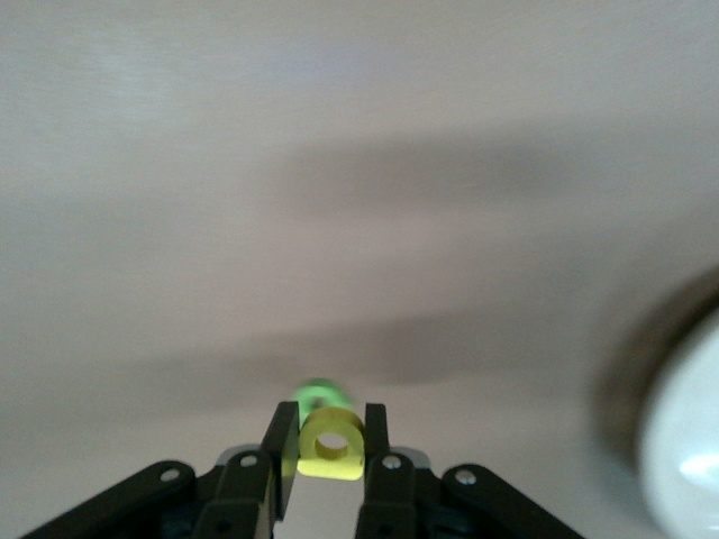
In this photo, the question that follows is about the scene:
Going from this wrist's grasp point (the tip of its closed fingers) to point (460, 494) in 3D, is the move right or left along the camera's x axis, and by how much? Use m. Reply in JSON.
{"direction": "right", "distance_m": 0.034}

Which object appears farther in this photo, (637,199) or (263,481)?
(637,199)

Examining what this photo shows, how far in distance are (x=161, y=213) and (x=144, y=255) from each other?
22 millimetres

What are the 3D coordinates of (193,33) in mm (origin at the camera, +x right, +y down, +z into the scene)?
(-68, -97, 175)

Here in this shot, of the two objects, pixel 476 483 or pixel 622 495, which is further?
pixel 622 495

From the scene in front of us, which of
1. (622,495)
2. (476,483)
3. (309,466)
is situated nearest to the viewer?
(476,483)

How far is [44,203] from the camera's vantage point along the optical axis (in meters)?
0.19

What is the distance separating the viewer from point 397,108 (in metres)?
0.19

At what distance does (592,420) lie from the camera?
24.4 cm

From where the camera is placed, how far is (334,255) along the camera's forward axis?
20.7 centimetres

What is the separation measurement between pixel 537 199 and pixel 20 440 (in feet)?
0.97

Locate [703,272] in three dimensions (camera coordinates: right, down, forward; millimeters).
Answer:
(173, 1, 218)

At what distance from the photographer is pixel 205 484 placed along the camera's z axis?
11.5 centimetres

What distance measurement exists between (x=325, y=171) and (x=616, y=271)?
0.499 ft

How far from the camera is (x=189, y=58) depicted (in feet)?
0.58

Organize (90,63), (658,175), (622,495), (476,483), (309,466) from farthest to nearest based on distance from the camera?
(622,495) > (658,175) > (90,63) > (309,466) > (476,483)

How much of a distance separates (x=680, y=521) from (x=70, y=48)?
383 millimetres

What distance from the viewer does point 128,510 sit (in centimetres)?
9.7

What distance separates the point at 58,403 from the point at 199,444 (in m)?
0.07

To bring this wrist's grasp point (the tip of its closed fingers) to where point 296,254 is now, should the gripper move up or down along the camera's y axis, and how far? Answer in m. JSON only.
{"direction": "up", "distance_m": 0.068}

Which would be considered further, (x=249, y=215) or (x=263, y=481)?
(x=249, y=215)

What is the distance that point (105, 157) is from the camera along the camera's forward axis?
0.19m

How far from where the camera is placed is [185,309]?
0.21 meters

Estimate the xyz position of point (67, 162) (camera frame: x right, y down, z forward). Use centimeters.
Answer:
(-12.9, -4.8, 18.8)

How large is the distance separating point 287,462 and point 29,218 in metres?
0.16

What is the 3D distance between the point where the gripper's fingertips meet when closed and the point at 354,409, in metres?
0.07

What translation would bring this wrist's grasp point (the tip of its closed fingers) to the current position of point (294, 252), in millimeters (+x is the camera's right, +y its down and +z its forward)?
(-21, -69, 42)
